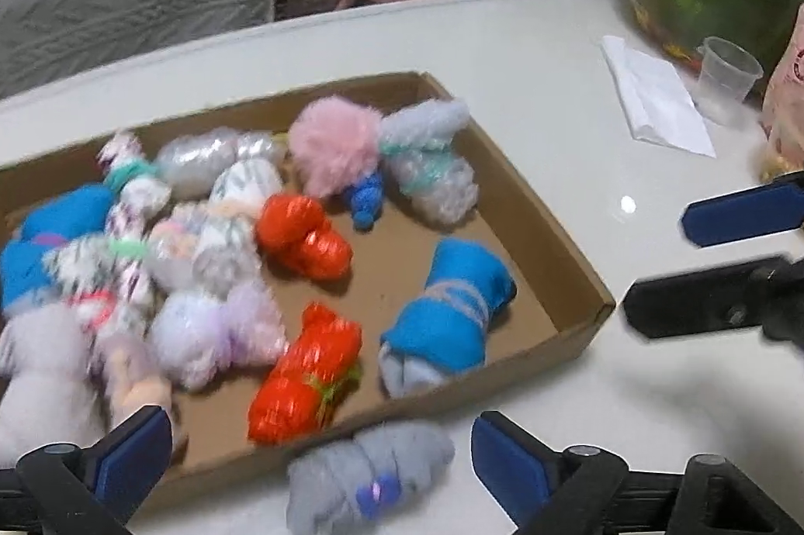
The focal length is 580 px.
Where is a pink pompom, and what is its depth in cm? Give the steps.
Location: (333, 137)
Opposite edges: (293, 158), (379, 128)
Size in pixels = √((379 - 293)² + (158 - 128)²) = 91 px
Real size ≈ 5.3 cm
Distance from the camera = focal length × real size / size in pixels = 580 × 5.3 / 91 = 33.8 cm
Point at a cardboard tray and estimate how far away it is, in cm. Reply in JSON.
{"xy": [561, 305], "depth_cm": 30.0}
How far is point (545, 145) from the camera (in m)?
0.406
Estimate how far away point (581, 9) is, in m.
0.551
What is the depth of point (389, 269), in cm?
33.2
